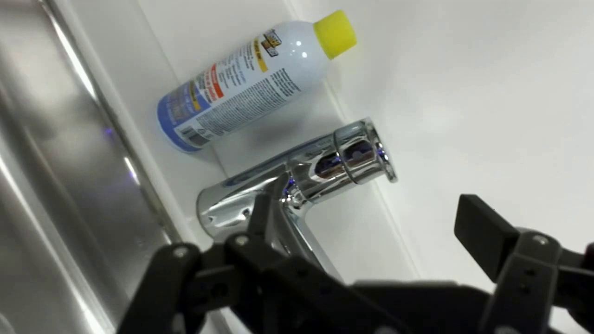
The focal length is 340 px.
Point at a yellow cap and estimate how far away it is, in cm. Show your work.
Pixel: (335, 35)
Endpoints: (319, 43), (351, 25)
Span in the image = √((351 - 319)² + (43 - 25)²) = 37 px
Physical span ≈ 3.0 cm
Depth = focal length × physical span / span in the image = 340 × 3.0 / 37 = 27.6 cm
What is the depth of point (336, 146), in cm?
28.9
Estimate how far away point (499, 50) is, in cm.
31.2
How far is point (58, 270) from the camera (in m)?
0.32
